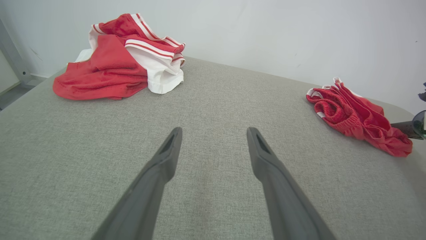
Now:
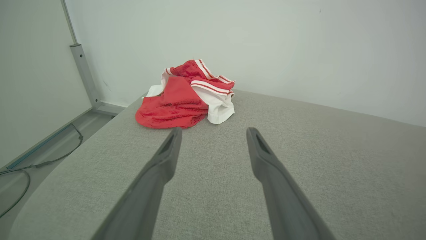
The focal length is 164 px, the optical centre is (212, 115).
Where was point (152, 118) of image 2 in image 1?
[73, 87]
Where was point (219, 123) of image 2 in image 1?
[163, 93]
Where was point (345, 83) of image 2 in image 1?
[301, 55]
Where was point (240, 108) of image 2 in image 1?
[192, 77]
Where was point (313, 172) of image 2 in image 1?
hidden
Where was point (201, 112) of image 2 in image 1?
[140, 79]
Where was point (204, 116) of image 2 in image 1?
[146, 84]
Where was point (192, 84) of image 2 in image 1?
[127, 44]
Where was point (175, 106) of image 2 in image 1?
[103, 71]
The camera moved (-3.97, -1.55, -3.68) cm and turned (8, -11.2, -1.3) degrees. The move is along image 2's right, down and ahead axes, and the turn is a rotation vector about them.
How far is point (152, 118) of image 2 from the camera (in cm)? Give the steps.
In image 1: (73, 87)
Lens distortion: too large to triangulate
Estimated depth ≈ 30.4 cm
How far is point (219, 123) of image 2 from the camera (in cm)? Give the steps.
In image 1: (163, 93)
Lens distortion: small
Without the rotation = (163, 93) rotated by (-8, 11.2, 1.3) degrees = (197, 116)
Parallax in x = 197 − 219 = -22 px
Pixels from centre = 197 − 212 = -15 px
Depth = (focal length × move right − pixels from centre × move ahead) ÷ parallax = (164 × (-3.97) − (-15) × (-3.68)) ÷ (-22) = (-651.08 − 55.2) ÷ (-22) = -706.28 ÷ (-22) = 32.1 cm
